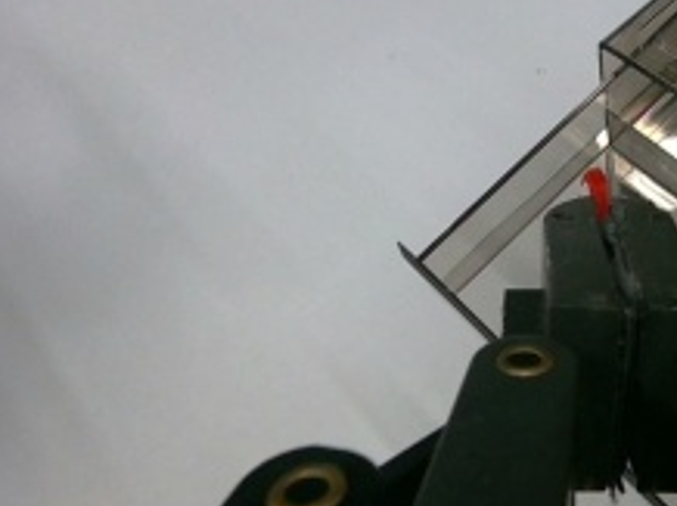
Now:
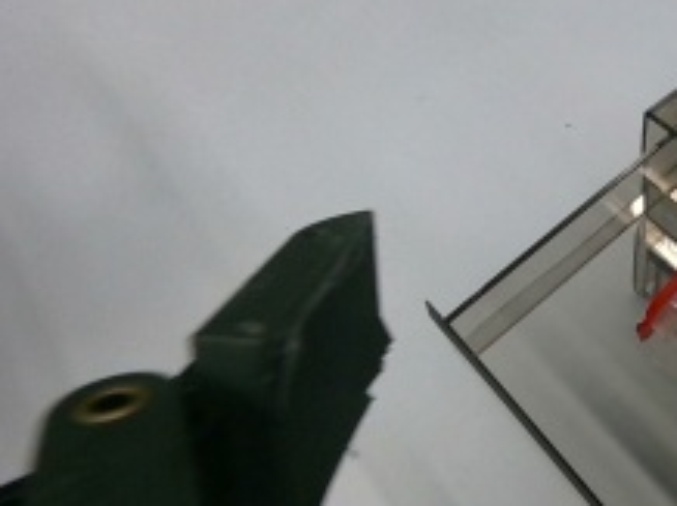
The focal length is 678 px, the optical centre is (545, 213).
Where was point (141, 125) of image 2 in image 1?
[109, 109]
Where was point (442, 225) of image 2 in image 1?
[418, 182]
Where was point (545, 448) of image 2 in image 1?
hidden
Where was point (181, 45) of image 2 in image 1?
[142, 24]
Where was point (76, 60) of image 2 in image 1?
[36, 49]
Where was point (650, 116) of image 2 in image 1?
[604, 47]
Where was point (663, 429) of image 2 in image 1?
hidden
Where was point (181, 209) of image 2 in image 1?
[157, 188]
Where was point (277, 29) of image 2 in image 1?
[238, 1]
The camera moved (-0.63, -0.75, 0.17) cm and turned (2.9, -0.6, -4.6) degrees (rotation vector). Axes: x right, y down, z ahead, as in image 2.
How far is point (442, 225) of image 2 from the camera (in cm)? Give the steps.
In image 1: (418, 182)
Lens distortion: small
With the camera's turn undone = (418, 182) rotated by (-2.9, 0.6, 4.6) degrees = (427, 207)
Shift in y = 207 - 225 = -18 px
Pixels from centre = 207 - 213 = -6 px
Depth = (focal length * move down - pixels from centre * move ahead) / shift = (678 * (-0.75) - (-6) * 0.17) / (-18) = (-508.5 - (-1.02)) / (-18) = -507.48 / (-18) = 28.2 cm
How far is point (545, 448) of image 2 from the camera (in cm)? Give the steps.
In image 1: hidden, so can't triangulate
Estimated depth ~ 22.4 cm
